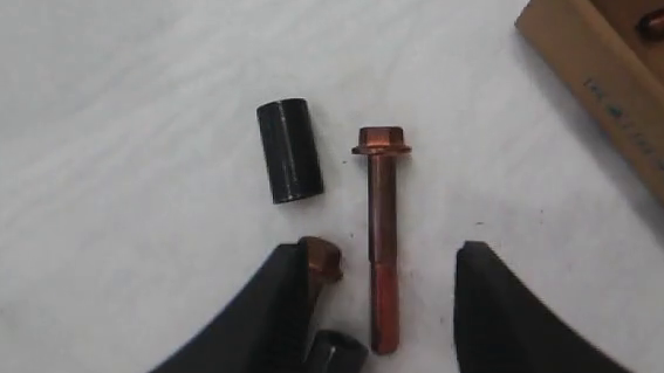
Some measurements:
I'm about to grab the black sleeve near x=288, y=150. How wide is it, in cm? about 1.7 centimetres
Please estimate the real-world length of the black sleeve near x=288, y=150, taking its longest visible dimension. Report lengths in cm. about 3.4 centimetres
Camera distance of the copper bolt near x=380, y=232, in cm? about 19.3 centimetres
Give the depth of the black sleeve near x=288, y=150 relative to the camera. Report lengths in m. about 0.191 metres
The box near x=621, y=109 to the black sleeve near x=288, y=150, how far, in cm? about 10.5 centimetres
